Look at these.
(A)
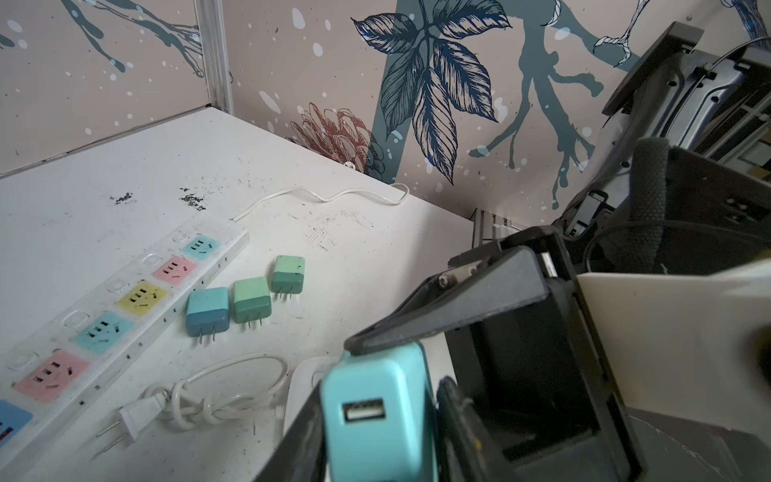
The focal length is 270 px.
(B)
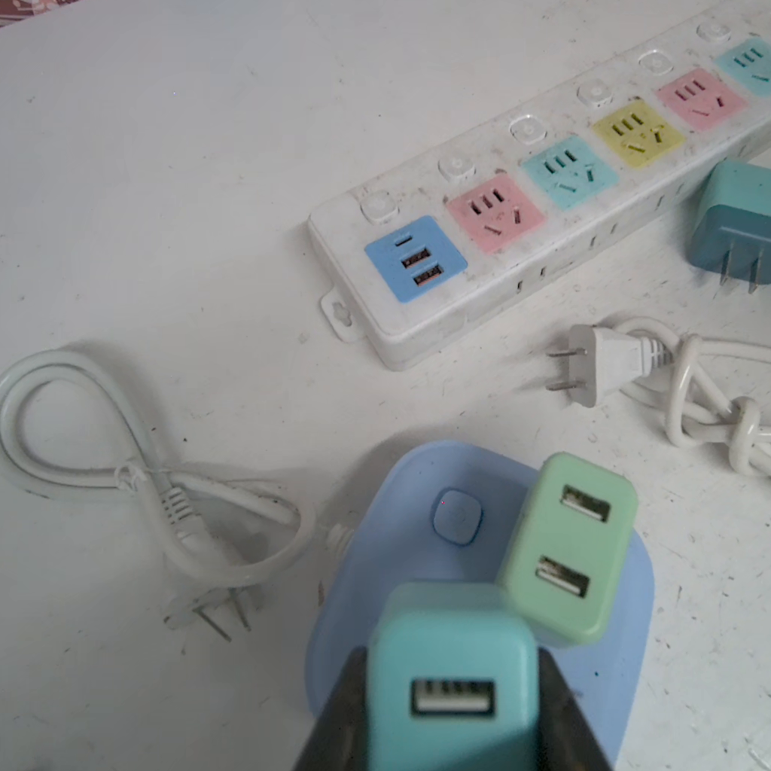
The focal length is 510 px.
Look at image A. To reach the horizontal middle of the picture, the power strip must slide right.
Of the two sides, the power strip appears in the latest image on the right.
